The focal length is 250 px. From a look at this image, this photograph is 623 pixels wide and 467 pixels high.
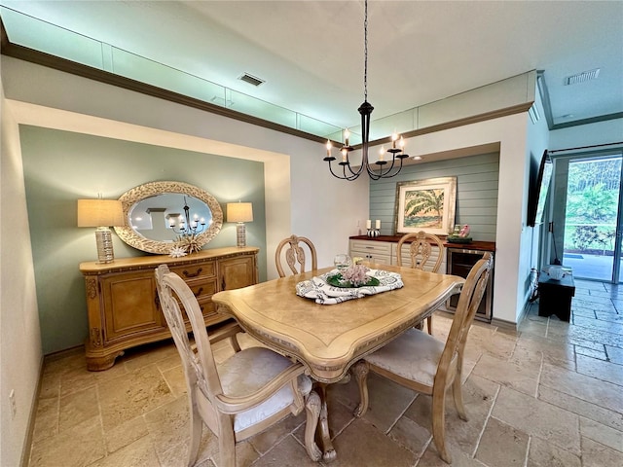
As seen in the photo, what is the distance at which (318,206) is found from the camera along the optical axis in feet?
13.3

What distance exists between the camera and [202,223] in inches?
127

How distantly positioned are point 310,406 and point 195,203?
8.92 feet

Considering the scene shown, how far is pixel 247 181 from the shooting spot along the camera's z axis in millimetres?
3719

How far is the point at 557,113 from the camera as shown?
396 centimetres

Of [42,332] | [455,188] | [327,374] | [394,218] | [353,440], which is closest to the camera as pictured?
[327,374]

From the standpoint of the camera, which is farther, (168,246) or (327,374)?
(168,246)

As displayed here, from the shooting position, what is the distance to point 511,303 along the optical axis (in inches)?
115

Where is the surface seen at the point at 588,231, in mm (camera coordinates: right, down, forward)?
(5123, -45, 4574)

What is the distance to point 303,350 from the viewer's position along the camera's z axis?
3.47ft

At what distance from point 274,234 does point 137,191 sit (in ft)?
5.96

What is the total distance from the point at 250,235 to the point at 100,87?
2290mm

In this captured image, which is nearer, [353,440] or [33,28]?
[353,440]

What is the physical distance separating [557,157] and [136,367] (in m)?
7.01

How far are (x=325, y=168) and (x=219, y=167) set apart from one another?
166 centimetres

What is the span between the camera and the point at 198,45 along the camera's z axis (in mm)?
2354

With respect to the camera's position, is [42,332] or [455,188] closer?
[42,332]

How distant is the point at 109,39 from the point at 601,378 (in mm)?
5183

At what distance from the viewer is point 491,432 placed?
1539 millimetres

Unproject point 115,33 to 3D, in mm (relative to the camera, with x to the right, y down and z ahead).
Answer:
(-1746, -1781, 2201)

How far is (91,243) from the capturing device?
254cm

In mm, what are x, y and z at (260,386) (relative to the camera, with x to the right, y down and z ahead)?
(-254, 761, 1228)

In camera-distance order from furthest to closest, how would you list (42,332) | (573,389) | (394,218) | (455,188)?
(394,218)
(455,188)
(42,332)
(573,389)
